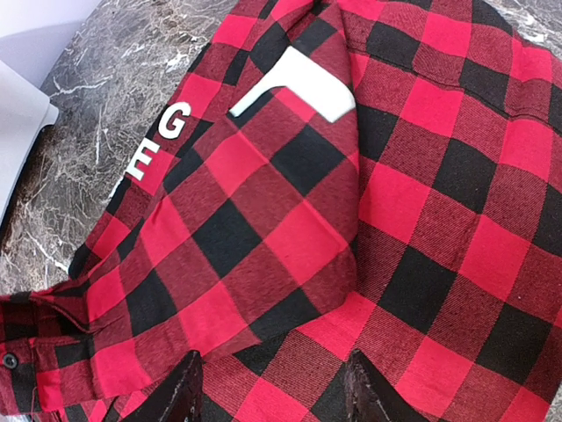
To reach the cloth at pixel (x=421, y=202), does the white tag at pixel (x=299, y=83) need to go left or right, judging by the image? Right.
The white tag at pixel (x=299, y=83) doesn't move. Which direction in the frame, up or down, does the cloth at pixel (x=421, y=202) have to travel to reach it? Up.
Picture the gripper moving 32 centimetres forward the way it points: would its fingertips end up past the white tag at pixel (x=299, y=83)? Yes.
